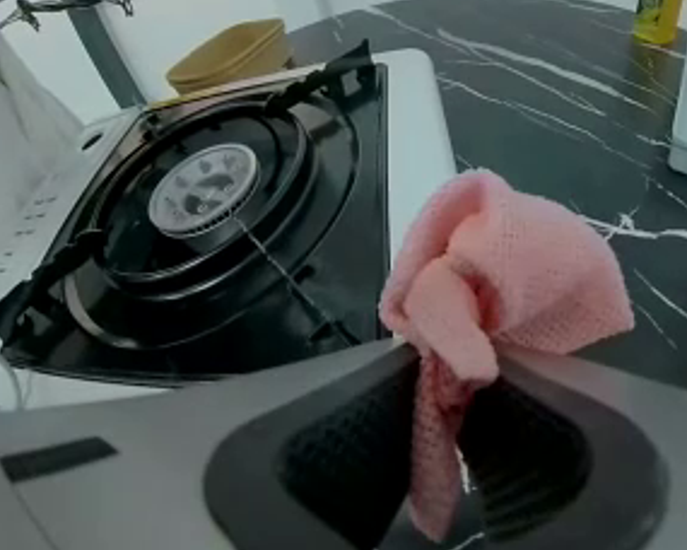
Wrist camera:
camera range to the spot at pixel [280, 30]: 43.0 cm
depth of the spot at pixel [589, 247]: 9.4 cm
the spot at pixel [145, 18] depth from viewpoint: 109.4 cm
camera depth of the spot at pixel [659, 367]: 15.0 cm
